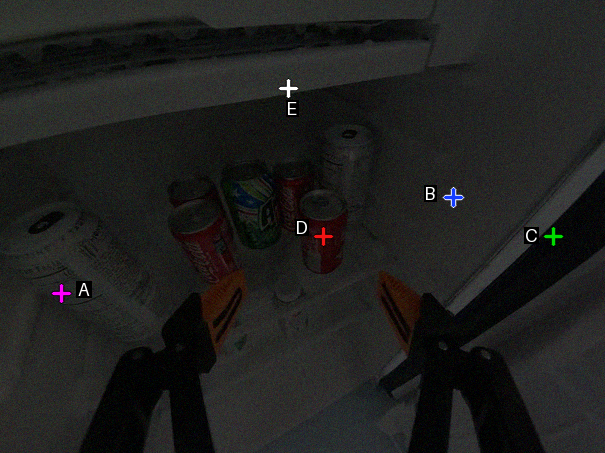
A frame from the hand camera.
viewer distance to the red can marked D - 25.5cm.
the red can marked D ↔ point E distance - 15.8cm.
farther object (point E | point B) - Point B.
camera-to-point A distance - 16.8cm.
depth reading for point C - 16.2cm.
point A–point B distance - 33.8cm.
